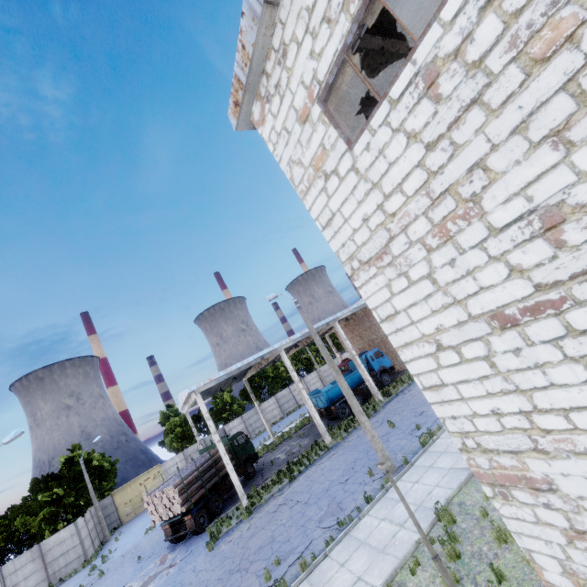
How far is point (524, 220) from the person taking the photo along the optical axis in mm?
3016

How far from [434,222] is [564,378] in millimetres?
2236

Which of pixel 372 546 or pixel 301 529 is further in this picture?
pixel 301 529

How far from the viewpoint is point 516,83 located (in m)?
2.72

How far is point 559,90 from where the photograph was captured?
8.27ft

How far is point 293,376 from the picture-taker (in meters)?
23.0

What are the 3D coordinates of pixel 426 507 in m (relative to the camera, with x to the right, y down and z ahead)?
(4.40, 7.10, 9.73)

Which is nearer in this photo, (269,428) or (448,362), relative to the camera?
(448,362)

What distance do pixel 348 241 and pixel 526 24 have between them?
3136mm

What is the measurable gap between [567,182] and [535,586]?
7951 mm

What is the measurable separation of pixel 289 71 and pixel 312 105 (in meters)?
0.78

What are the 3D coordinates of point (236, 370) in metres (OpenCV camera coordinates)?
(-4.16, 5.55, 21.28)

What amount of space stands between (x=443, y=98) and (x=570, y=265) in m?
2.18

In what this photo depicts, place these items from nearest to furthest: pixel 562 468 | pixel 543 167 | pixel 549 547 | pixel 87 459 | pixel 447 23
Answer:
1. pixel 543 167
2. pixel 447 23
3. pixel 562 468
4. pixel 549 547
5. pixel 87 459

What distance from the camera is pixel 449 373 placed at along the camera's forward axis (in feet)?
14.2

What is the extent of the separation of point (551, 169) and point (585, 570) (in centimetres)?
491

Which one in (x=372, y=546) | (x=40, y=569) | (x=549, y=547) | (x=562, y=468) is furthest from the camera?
(x=40, y=569)

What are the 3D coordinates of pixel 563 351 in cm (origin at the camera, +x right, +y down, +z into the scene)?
(287, 62, 311)

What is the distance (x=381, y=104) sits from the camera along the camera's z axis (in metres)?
3.86

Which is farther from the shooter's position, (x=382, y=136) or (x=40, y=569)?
(x=40, y=569)

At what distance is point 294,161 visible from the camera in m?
5.55

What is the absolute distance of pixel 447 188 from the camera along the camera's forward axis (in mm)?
3516

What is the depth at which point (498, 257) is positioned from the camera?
10.9 ft
